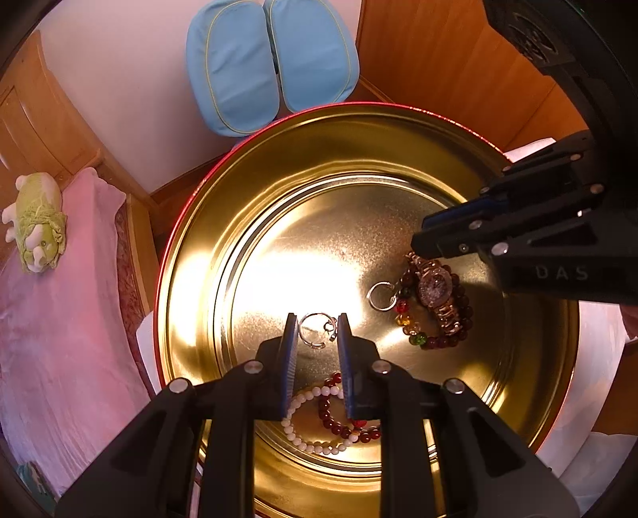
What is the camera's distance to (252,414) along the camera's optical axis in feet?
0.205

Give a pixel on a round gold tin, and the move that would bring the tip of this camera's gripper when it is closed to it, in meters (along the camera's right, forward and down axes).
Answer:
(255, 191), offset (-0.041, 0.032, -0.083)

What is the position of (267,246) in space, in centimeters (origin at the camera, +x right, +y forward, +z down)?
(-3.7, 18.3, -1.2)

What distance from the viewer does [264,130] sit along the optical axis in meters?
0.119

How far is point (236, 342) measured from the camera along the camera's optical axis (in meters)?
0.161

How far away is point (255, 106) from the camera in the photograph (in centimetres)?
51.0

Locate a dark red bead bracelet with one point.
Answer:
(333, 418)

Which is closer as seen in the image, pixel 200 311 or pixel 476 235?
pixel 476 235

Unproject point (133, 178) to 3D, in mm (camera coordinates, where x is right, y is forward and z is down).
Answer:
(-780, 786, -355)

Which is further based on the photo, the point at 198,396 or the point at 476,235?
the point at 476,235

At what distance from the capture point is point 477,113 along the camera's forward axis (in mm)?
484

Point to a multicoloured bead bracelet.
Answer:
(411, 323)

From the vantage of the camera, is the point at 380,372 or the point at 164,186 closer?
the point at 380,372

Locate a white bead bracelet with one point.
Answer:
(297,432)

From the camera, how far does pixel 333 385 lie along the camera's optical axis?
14.4cm

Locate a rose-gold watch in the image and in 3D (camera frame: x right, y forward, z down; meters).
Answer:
[435, 289], at (0.088, 0.164, 0.021)

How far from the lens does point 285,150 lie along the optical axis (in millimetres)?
147

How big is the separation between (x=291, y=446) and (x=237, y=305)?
112mm

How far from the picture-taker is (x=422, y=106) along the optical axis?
26.02 inches

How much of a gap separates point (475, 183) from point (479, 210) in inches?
3.39

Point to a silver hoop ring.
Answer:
[318,331]

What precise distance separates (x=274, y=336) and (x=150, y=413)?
0.116m

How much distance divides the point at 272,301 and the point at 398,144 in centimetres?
15.4
